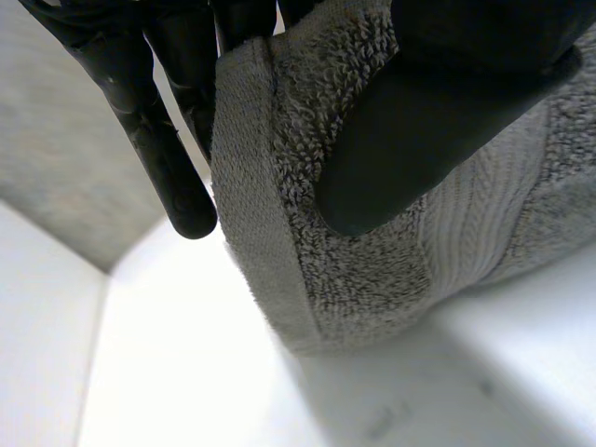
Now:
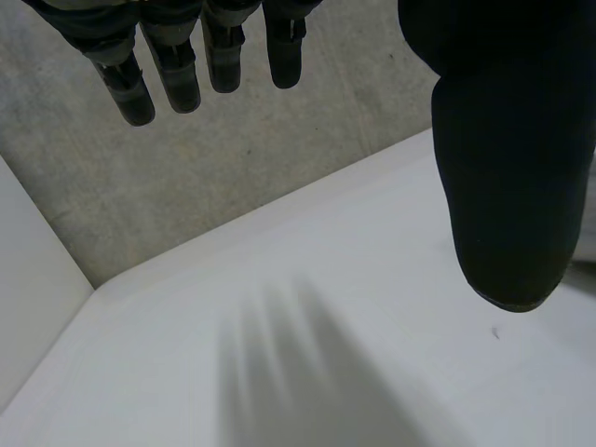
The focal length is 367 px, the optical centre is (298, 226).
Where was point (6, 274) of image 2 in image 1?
out of view
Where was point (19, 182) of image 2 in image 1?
out of view
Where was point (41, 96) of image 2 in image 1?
out of view
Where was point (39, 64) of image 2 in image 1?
out of view
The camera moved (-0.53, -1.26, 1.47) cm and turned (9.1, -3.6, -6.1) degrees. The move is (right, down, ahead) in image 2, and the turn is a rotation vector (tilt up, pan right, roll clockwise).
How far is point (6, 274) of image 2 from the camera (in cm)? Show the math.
In image 1: out of view, so can't triangulate
Depth ≈ 46.7 cm
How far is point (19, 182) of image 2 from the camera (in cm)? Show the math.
In image 1: out of view, so can't triangulate
Depth ≈ 57.5 cm
